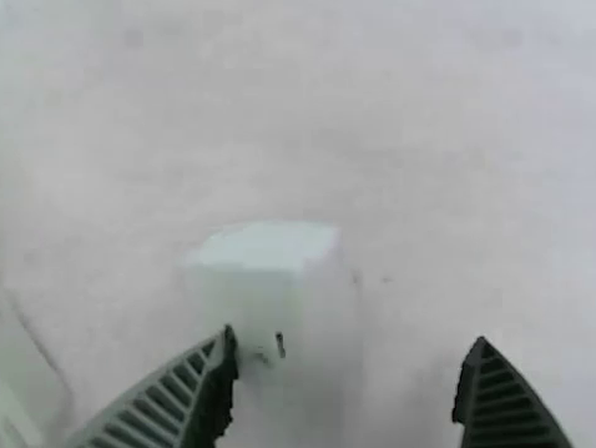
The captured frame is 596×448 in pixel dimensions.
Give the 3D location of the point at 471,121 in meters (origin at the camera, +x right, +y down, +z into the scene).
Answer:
(0.036, -0.021, 0.121)

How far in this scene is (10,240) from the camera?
125 millimetres

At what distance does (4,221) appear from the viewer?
0.123 meters

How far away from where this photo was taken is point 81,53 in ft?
0.369

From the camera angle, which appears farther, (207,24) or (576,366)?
(576,366)

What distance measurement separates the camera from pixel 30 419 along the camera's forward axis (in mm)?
134

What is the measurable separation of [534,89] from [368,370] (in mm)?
74

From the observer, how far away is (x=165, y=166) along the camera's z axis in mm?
121

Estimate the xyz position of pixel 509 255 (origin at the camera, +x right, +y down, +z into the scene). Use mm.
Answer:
(48, 7, 132)

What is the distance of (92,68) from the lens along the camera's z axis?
114 mm

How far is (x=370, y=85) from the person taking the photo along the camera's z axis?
0.385 ft

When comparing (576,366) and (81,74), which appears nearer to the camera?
(81,74)

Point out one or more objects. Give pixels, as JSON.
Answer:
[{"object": "white block", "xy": [269, 278]}]

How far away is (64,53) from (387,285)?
0.282ft

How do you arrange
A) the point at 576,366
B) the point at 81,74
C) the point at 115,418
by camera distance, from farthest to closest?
1. the point at 576,366
2. the point at 81,74
3. the point at 115,418

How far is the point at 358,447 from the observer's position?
0.149m

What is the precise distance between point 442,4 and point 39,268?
103mm

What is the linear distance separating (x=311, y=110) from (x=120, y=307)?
64 millimetres
